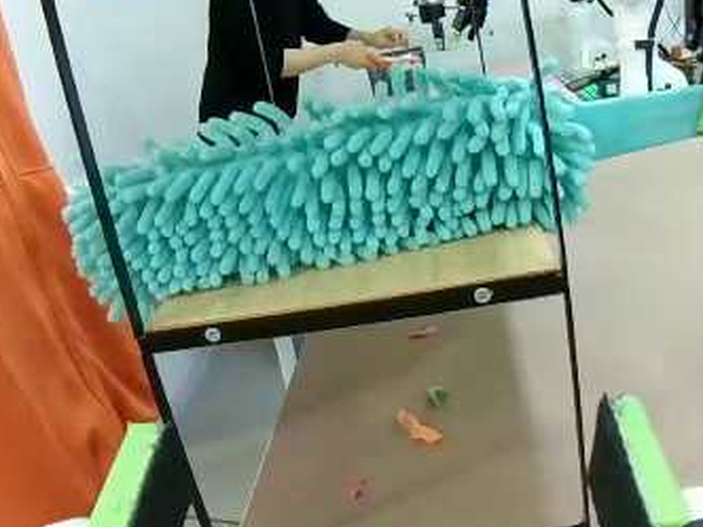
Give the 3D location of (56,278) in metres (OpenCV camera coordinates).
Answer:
(-0.250, 0.015, 0.618)

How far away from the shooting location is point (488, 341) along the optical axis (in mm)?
625

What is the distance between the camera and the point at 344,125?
1.265 ft

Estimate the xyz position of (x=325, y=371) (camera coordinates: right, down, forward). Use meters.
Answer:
(-0.022, 0.091, 0.641)

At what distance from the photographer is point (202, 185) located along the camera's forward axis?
1.220 ft

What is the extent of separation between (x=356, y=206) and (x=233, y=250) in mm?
67

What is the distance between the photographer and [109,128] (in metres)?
2.44

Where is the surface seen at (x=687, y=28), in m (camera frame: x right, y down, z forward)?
(0.200, -0.135, 0.408)

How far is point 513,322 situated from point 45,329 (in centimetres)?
38.7

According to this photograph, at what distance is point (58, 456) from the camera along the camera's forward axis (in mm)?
566

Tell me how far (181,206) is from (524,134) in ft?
0.58

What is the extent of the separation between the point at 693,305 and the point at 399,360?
254 millimetres

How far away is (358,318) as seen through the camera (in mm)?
348

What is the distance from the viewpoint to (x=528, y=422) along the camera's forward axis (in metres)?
0.51

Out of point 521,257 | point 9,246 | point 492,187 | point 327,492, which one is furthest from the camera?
point 9,246

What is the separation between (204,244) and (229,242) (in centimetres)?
1.3

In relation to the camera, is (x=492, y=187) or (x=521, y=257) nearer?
(x=521, y=257)

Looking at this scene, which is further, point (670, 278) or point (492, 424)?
point (670, 278)

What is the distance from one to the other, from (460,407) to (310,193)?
0.23 m

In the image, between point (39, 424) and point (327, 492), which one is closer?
point (327, 492)

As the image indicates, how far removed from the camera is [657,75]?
74.91 inches

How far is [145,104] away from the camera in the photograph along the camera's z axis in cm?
274.1

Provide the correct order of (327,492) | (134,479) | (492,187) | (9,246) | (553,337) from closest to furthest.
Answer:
(134,479) < (492,187) < (327,492) < (9,246) < (553,337)
